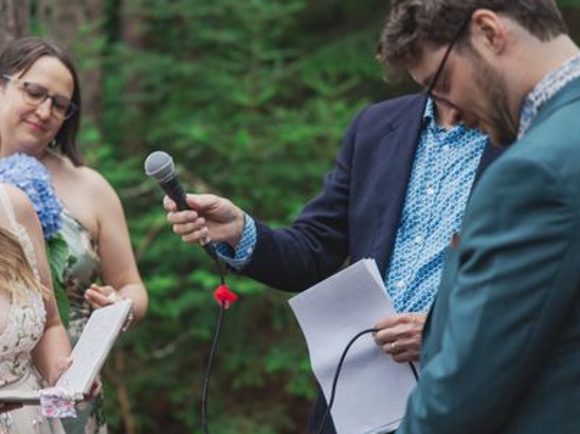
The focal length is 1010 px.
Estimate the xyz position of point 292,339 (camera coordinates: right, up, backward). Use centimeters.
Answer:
(2, -89, -739)

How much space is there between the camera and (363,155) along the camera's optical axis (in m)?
3.19

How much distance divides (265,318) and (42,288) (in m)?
4.62

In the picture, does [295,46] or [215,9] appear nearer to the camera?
[215,9]

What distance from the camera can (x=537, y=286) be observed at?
6.12ft

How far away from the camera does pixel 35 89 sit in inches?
150

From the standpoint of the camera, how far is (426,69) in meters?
2.16

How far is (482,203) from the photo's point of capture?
6.35 ft

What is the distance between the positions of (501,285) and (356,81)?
21.2 feet

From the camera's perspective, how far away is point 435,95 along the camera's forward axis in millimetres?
2172

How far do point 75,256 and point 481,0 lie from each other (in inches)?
86.7

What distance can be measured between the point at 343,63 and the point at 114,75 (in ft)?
7.10

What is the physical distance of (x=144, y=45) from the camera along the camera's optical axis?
32.6 ft

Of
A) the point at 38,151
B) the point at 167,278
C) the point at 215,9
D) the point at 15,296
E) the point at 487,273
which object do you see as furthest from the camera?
the point at 215,9

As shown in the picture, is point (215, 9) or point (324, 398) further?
point (215, 9)

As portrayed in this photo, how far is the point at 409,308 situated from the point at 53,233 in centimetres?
147

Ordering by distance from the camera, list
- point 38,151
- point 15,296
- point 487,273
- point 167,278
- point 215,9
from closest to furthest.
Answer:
1. point 487,273
2. point 15,296
3. point 38,151
4. point 167,278
5. point 215,9

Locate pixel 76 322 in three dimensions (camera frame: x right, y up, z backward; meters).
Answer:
(-0.81, -0.40, -3.84)

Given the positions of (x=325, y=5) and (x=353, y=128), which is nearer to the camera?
(x=353, y=128)

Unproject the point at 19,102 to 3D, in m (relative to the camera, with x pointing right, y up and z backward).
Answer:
(-1.04, 0.44, -3.83)

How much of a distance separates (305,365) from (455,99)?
17.1 ft

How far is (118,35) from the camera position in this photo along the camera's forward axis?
37.4 feet

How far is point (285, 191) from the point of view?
25.1ft
